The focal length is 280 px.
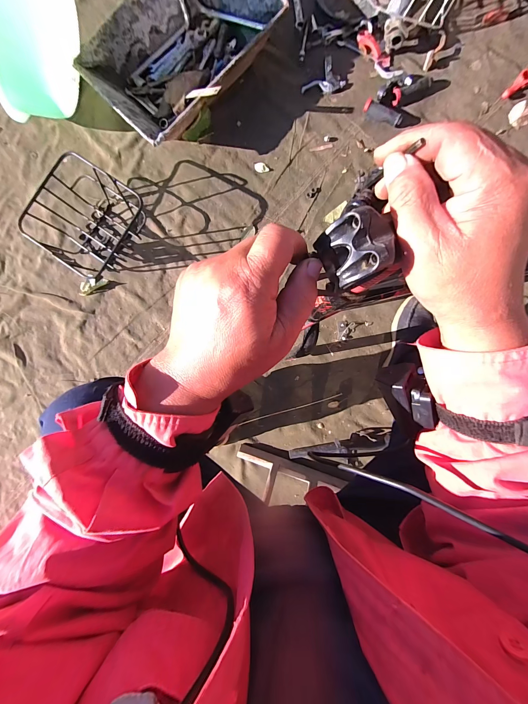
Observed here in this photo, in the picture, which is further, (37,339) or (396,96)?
(37,339)

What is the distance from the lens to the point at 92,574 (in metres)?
0.18

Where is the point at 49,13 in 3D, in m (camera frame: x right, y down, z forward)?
(-0.454, -0.716, 0.591)

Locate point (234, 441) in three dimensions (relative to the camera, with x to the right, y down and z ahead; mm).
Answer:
(-82, 251, 783)

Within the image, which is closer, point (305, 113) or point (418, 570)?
point (418, 570)

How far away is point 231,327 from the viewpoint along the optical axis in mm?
172

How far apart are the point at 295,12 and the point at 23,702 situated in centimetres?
125.8

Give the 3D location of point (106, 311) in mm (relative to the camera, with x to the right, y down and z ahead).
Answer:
(-456, -116, 808)

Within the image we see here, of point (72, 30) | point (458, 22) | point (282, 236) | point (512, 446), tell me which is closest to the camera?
point (282, 236)

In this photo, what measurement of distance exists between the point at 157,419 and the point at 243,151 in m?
0.84

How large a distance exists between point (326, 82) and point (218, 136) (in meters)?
0.32

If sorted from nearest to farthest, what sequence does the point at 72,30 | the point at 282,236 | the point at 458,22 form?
1. the point at 282,236
2. the point at 72,30
3. the point at 458,22

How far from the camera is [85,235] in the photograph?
79.1 centimetres

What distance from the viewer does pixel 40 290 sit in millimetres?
810

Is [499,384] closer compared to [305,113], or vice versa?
[499,384]

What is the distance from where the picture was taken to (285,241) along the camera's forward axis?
170 mm

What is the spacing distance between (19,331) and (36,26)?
699 mm

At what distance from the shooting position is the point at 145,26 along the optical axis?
2.329ft

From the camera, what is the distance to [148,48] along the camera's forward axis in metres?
0.74

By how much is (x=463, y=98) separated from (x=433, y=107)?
75mm

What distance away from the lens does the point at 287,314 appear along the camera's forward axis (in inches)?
7.38

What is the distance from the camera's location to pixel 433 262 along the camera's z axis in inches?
6.56

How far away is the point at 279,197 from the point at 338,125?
244mm
